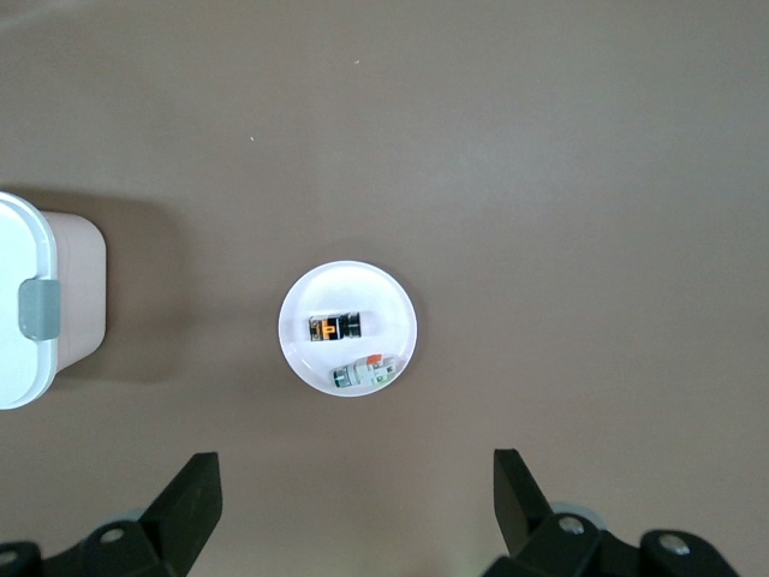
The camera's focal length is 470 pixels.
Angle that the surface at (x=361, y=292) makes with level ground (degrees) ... 2
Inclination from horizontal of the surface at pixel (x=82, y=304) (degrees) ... 80
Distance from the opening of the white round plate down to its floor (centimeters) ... 1.4
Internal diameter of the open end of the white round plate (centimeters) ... 17.1
